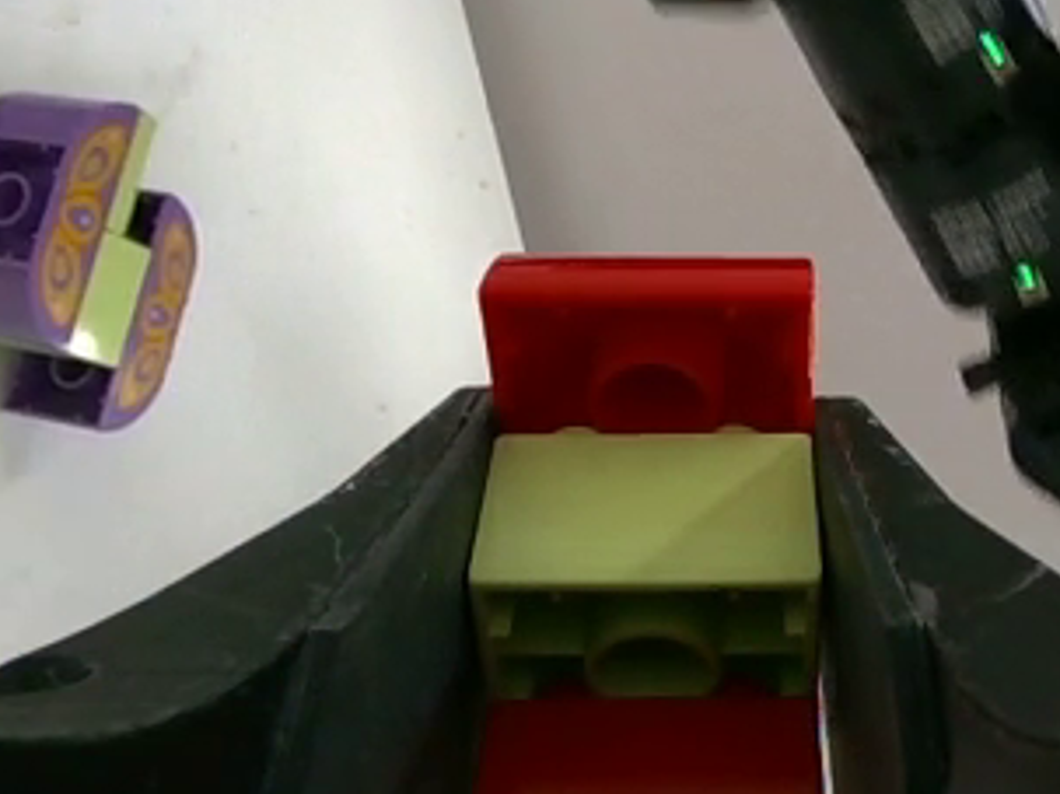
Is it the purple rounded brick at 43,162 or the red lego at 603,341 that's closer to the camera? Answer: Going with the red lego.
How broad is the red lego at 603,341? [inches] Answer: Roughly 0.7 inches.
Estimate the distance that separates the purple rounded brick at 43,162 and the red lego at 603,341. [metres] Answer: 0.241 metres or so.
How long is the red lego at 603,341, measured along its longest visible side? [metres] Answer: It comes to about 0.032 metres.
